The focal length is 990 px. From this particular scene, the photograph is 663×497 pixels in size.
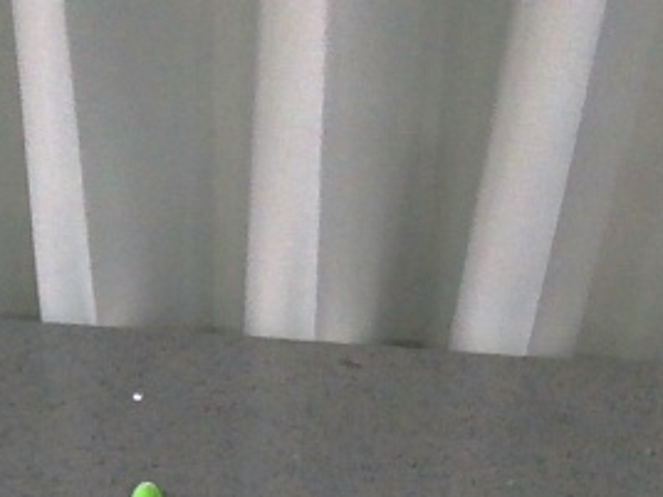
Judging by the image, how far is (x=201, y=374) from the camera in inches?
24.91

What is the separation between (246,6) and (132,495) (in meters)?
0.294

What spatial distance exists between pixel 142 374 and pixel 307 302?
120 mm

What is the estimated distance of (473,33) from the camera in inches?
24.15

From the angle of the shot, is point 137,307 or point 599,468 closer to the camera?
point 599,468

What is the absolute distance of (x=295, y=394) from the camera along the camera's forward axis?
0.621 metres

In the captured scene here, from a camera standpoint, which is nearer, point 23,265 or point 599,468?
point 599,468

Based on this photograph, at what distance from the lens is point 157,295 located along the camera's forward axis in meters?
0.688

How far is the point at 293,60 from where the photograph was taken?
0.591m

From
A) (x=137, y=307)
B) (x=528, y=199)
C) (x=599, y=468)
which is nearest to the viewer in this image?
(x=599, y=468)

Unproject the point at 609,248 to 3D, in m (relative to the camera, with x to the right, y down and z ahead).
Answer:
(0.185, 0.001, 0.681)

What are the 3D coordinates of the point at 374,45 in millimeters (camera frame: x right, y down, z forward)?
(24, -116, 590)

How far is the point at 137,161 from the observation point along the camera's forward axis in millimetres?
635

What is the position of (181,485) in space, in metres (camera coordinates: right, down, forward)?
(-0.082, 0.130, 0.529)

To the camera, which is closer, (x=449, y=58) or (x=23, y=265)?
(x=449, y=58)

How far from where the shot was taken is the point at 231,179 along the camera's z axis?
658 millimetres

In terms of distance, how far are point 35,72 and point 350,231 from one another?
217 millimetres

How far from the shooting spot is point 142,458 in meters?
0.549

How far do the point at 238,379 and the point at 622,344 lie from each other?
0.287m

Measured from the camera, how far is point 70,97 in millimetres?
591

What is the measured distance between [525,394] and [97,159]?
1.023 ft

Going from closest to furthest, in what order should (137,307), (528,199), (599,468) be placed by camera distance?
(599,468), (528,199), (137,307)

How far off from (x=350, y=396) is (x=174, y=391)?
0.111 m
